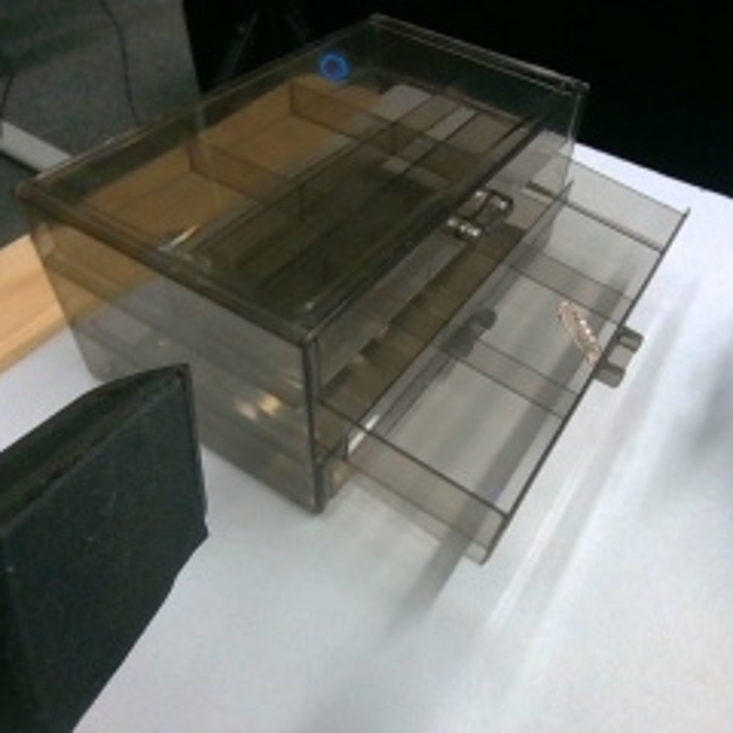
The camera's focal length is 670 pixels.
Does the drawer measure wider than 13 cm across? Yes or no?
yes
